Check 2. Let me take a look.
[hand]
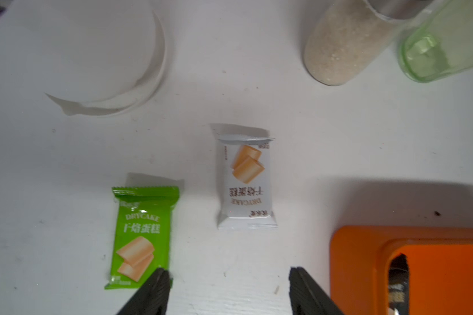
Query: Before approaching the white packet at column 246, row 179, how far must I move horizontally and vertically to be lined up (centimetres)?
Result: Right by 1.4 cm; up by 0.0 cm
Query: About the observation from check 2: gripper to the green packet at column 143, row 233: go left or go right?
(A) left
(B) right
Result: A
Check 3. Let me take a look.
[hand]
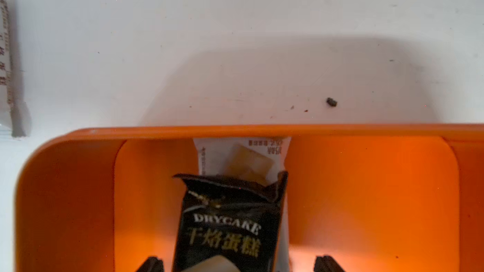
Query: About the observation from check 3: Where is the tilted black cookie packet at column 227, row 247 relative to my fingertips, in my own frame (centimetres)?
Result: Left by 0.5 cm; up by 0.5 cm; forward by 0.4 cm
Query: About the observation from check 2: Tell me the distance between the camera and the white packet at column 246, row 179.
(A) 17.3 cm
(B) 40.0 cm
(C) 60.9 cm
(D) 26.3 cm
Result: A
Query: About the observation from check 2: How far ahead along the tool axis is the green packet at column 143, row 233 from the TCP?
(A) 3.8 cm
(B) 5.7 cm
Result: B
